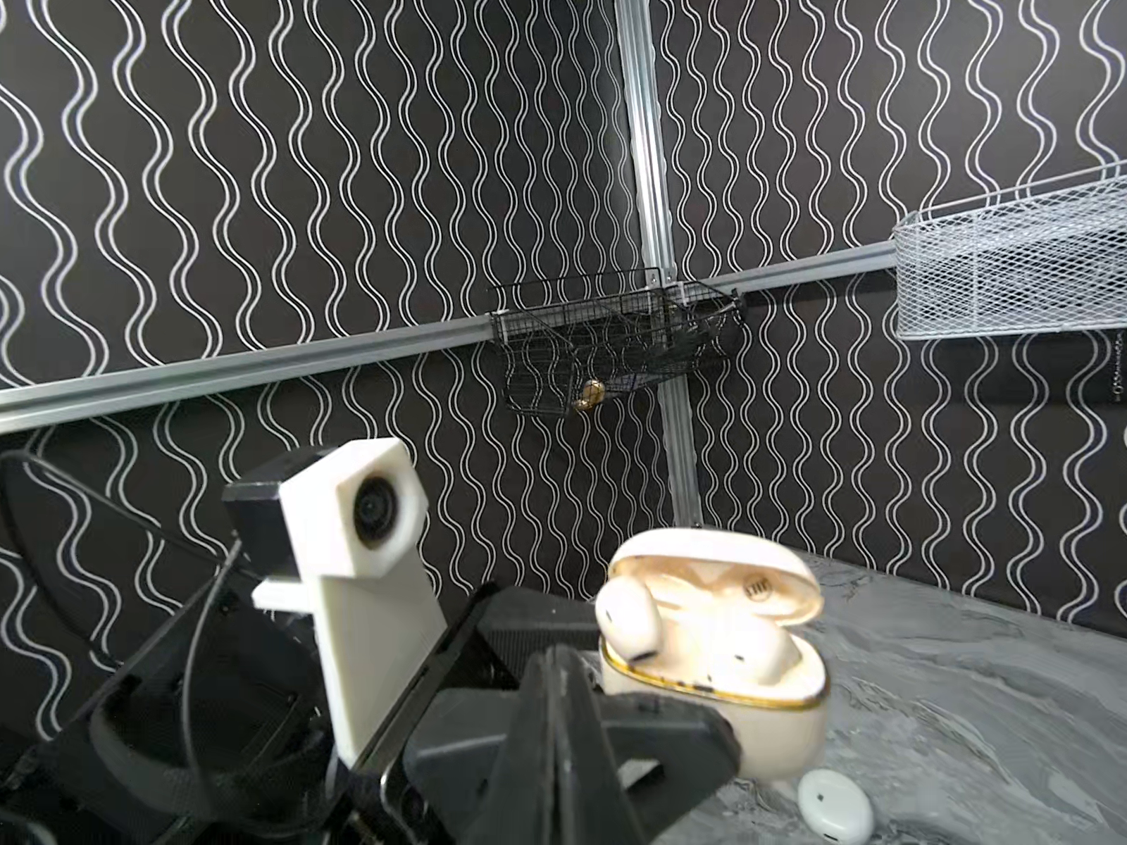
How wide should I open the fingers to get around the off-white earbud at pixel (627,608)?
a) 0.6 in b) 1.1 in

a

